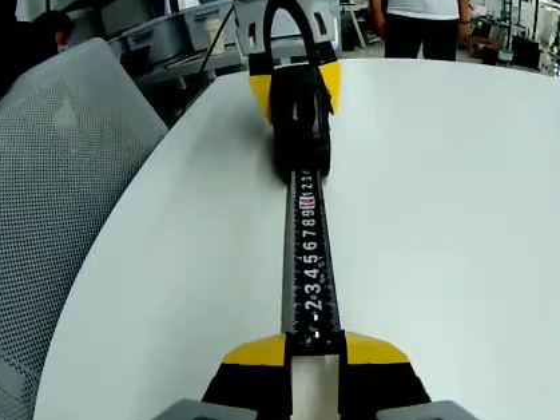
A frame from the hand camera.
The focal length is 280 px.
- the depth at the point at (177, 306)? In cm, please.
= 16.9
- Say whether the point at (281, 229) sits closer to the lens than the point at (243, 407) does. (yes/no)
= no
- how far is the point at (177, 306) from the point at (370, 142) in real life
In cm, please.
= 23.4
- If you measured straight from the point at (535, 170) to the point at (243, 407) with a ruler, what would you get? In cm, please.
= 31.9
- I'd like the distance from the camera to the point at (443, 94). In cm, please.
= 35.5
